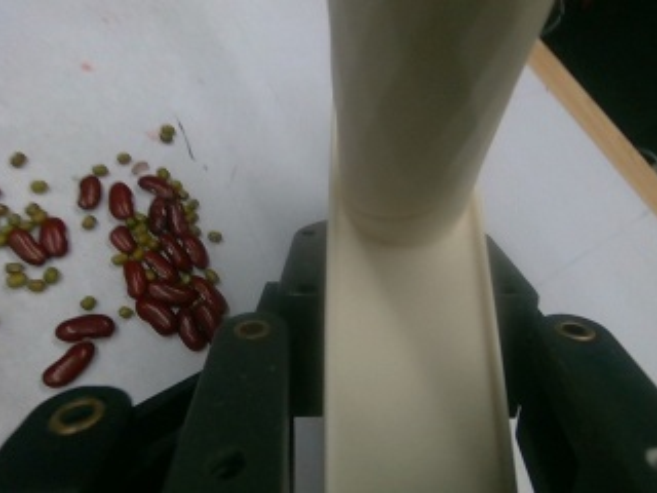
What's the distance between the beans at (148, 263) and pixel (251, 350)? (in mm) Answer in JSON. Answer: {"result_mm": 107}
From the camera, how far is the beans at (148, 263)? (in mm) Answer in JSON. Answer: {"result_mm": 161}
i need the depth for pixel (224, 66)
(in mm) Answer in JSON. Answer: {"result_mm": 229}
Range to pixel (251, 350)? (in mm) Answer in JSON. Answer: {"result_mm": 69}
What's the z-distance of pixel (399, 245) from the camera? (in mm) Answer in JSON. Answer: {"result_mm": 86}
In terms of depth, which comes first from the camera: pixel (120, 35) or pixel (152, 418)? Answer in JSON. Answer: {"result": "pixel (152, 418)"}
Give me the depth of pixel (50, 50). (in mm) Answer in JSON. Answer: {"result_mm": 196}
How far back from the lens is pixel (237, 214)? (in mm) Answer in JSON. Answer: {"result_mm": 188}
